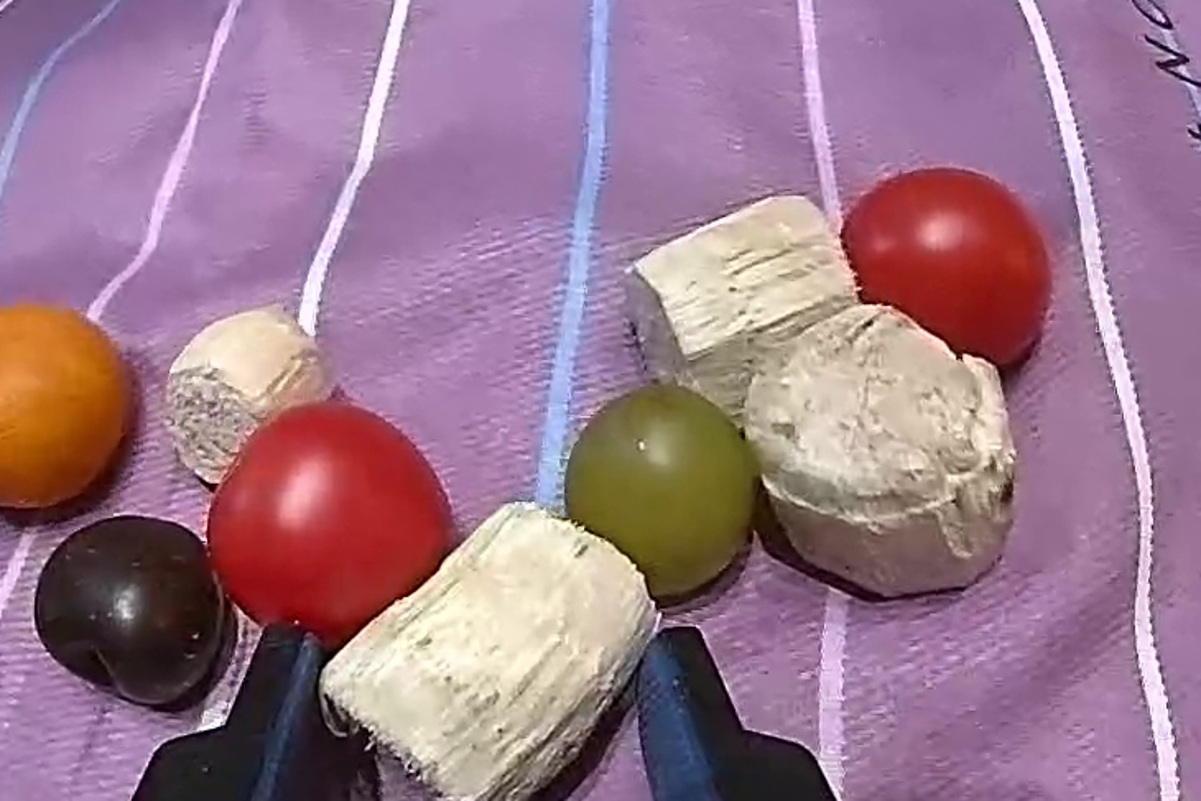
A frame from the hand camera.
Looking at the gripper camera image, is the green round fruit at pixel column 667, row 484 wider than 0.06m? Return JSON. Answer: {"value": false}
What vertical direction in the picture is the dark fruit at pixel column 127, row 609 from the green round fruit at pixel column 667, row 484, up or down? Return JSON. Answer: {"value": "down"}
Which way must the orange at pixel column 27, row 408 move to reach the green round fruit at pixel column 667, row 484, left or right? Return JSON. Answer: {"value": "right"}
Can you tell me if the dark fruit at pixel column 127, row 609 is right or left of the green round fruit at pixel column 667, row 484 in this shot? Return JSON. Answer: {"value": "left"}
